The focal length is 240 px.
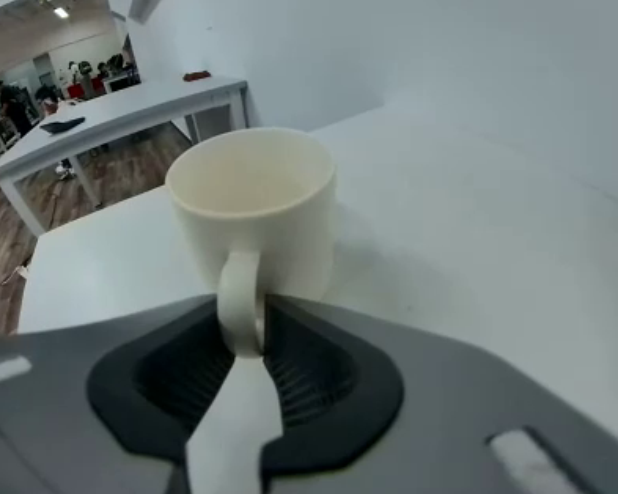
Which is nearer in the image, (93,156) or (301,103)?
(301,103)

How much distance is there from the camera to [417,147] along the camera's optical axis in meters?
0.304

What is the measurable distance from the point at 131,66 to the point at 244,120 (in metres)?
3.357

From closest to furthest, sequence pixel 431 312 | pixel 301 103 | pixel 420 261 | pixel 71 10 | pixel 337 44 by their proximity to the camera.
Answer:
pixel 431 312, pixel 420 261, pixel 337 44, pixel 301 103, pixel 71 10

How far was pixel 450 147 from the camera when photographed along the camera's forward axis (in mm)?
309

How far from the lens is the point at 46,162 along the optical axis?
421 mm

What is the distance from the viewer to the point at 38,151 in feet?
1.259

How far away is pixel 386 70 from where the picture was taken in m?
0.356

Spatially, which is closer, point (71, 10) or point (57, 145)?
point (57, 145)

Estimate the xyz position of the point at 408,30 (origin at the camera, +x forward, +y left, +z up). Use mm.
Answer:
(281, -186, 330)

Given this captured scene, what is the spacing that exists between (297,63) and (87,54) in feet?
13.284

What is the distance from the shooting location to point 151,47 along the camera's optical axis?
1.324 m

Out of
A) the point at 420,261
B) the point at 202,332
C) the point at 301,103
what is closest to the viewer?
the point at 202,332

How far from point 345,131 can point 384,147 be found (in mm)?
70

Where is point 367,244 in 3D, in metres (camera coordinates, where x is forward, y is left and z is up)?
(0.194, -0.046, 0.001)

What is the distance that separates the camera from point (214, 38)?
26.26 inches

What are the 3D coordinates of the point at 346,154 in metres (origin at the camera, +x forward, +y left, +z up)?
(0.287, -0.051, 0.113)

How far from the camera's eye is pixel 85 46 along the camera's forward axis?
5.221ft

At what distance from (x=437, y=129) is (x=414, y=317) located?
1.086 ft

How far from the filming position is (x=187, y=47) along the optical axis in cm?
86.7

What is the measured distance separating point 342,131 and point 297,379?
1.102 feet

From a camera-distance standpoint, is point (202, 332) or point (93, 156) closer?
point (202, 332)

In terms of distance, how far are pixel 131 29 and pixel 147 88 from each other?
2093mm
